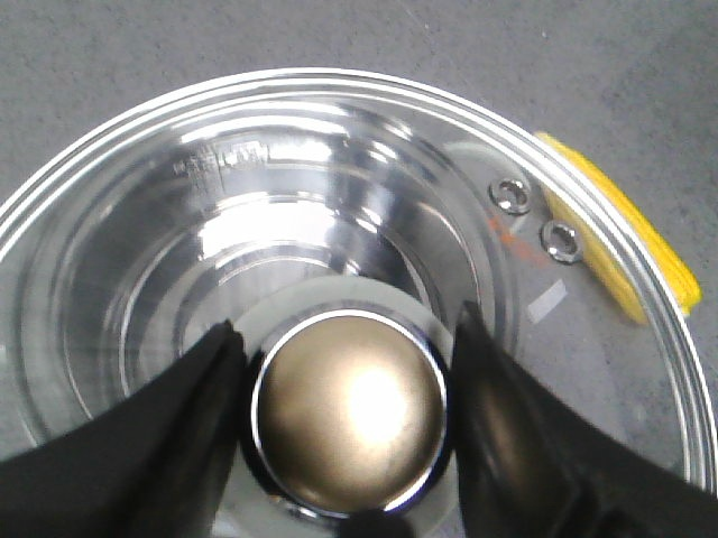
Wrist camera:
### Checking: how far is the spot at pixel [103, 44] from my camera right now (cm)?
49.1 cm.

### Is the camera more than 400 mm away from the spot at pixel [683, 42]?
Yep.

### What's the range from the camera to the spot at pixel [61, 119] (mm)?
449 mm.

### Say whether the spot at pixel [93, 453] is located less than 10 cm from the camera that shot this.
Yep.

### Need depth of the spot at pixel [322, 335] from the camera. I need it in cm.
11.1 cm.

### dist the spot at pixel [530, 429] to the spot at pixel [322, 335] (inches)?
1.7 in.

